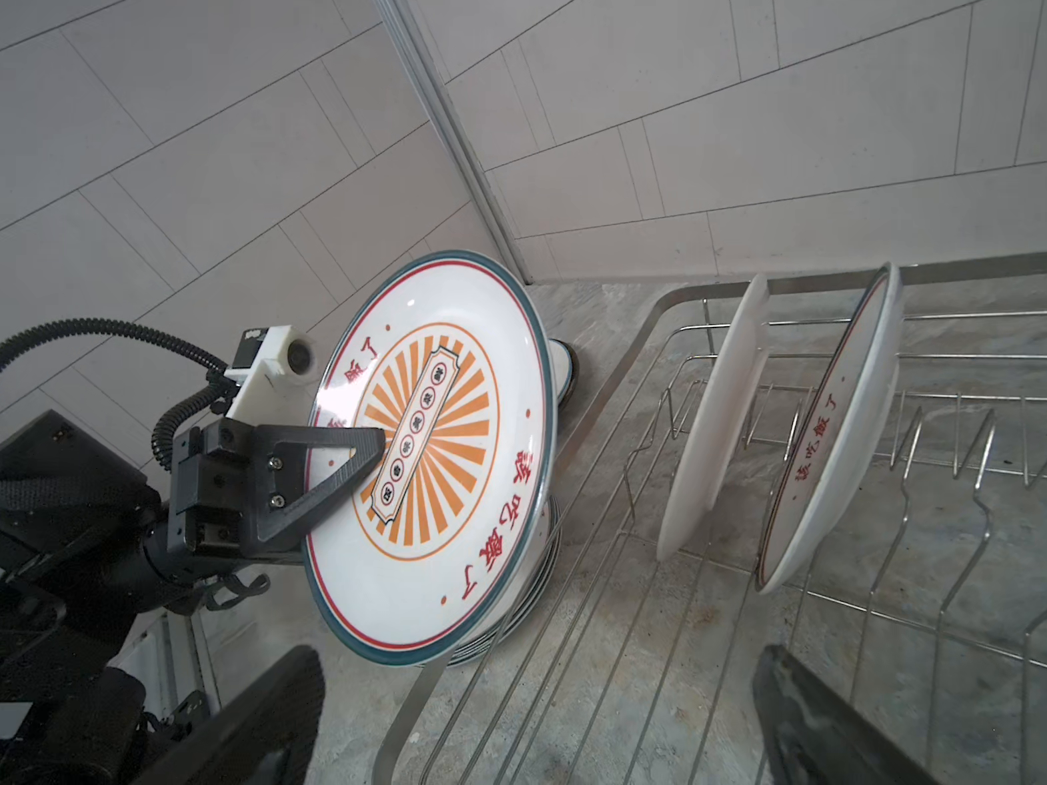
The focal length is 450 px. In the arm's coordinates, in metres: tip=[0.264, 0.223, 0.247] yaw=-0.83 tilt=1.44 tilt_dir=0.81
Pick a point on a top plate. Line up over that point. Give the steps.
Top plate: pixel (440, 361)
Going straight down, the gripper lands: below the picture
Offset right in the picture ≈ -0.042 m
Offset up in the picture ≈ 0.148 m
Picture right, in the arm's axes = (cos(yaw), sin(yaw)) = (cos(-0.83), sin(-0.83)) = (0.675, -0.738)
Picture up, in the arm's axes = (-sin(yaw), cos(yaw)) = (0.738, 0.675)
Move = offset right × picture right + offset up × picture up = -0.042 × (0.675, -0.738) + 0.148 × (0.738, 0.675) = (0.081, 0.131) m
Target = tip + move = (0.264, 0.223) + (0.081, 0.131) = (0.345, 0.354) m
Distance to move = √(0.081² + 0.131²) = 0.154 m
Already lined up (within 0.02 m)? 0.154 ≥ 0.02, so no
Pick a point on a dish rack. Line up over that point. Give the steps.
Dish rack: pixel (987, 608)
Going straight down, the gripper lands: below the picture
Offset right in the picture ≈ 0.179 m
Offset up in the picture ≈ 0.095 m
Picture right, in the arm's axes = (cos(yaw), sin(yaw)) = (cos(-0.83), sin(-0.83)) = (0.675, -0.738)
Picture up, in the arm's axes = (-sin(yaw), cos(yaw)) = (0.738, 0.675)
Move = offset right × picture right + offset up × picture up = 0.179 × (0.675, -0.738) + 0.095 × (0.738, 0.675) = (0.191, -0.068) m
Target = tip + move = (0.264, 0.223) + (0.191, -0.068) = (0.455, 0.155) m
Distance to move = √(0.191² + (-0.068)²) = 0.203 m
Already lined up (within 0.02 m)? 0.203 ≥ 0.02, so no
